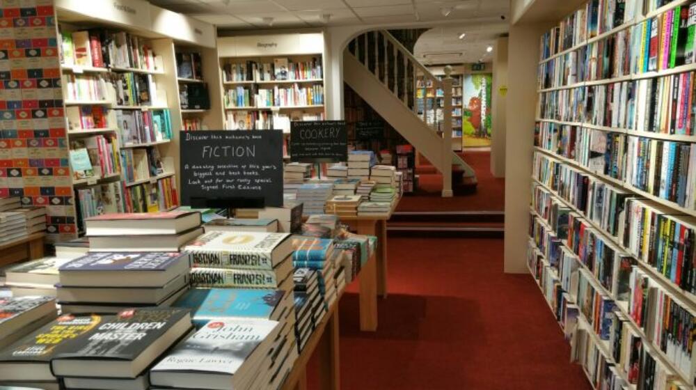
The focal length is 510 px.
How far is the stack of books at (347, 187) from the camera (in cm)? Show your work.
Opposite edges: (333, 184), (358, 184)
Physical size ≈ 20.5 cm
Apparent size = 358 − 333 = 25 px
Distance from the camera = focal length × physical size / apparent size = 510 × 20.5 / 25 = 418.2 cm
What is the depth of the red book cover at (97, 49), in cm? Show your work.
Opposite edges: (94, 35), (98, 67)
Physical size ≈ 27.0 cm
Apparent size = √((98 − 94)² + (67 − 35)²) = 32 px
Distance from the camera = focal length × physical size / apparent size = 510 × 27.0 / 32 = 430.3 cm
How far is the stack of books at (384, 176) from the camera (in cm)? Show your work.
Opposite edges: (370, 176), (396, 176)
Physical size ≈ 23.2 cm
Apparent size = 396 − 370 = 26 px
Distance from the camera = focal length × physical size / apparent size = 510 × 23.2 / 26 = 455.1 cm
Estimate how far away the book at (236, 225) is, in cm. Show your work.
Opposite edges: (204, 224), (279, 225)
Physical size ≈ 27.8 cm
Apparent size = √((279 − 204)² + (225 − 224)²) = 75 px
Distance from the camera = focal length × physical size / apparent size = 510 × 27.8 / 75 = 189.0 cm
